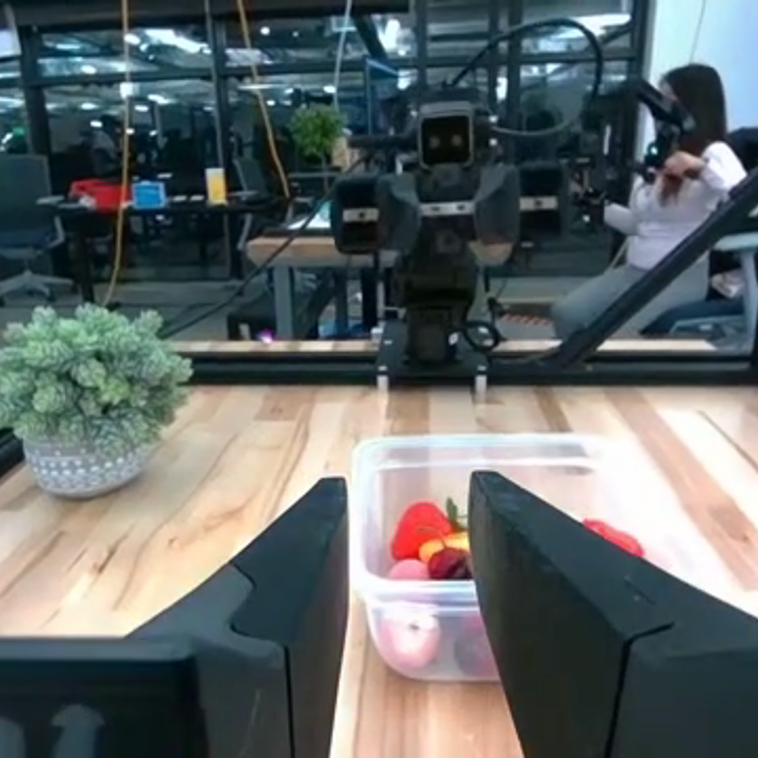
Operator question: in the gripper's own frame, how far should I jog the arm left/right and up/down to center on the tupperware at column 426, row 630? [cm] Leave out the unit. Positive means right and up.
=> [2.8, -15.6]
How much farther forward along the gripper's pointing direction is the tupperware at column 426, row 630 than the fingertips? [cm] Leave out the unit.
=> 15.8
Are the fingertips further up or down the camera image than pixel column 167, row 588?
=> up
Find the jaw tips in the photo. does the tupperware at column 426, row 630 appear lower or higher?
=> lower
